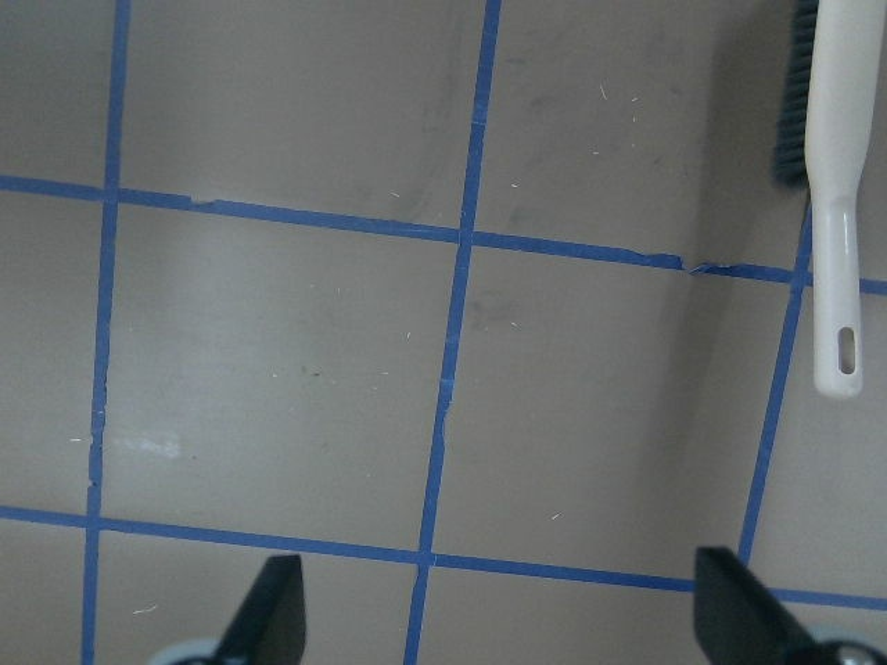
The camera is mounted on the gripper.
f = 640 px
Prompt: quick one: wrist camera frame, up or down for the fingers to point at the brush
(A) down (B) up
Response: B

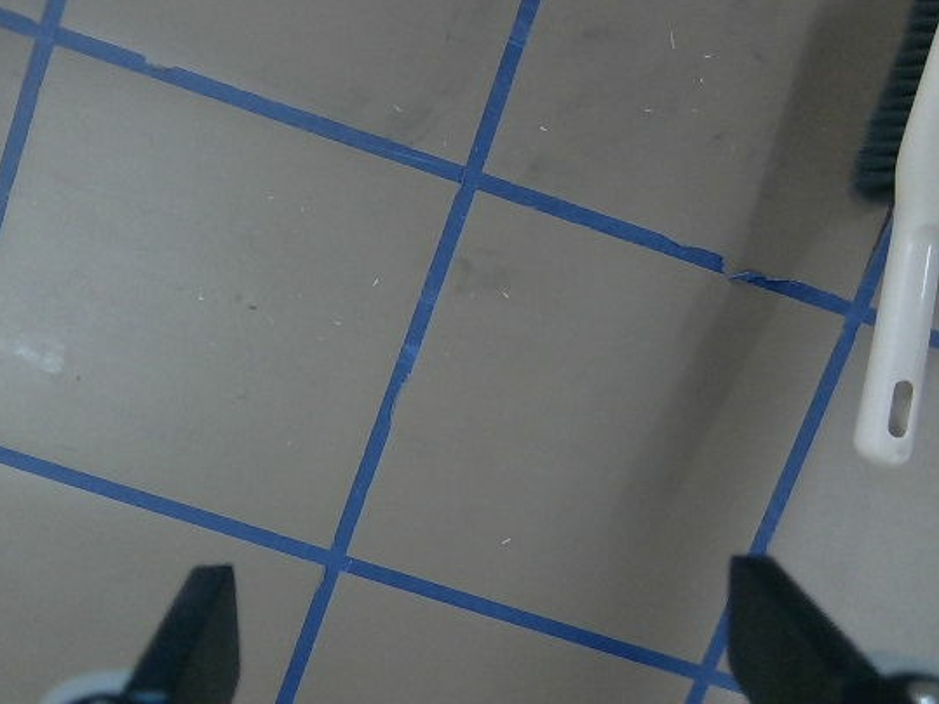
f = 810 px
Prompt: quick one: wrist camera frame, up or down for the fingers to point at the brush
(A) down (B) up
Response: B

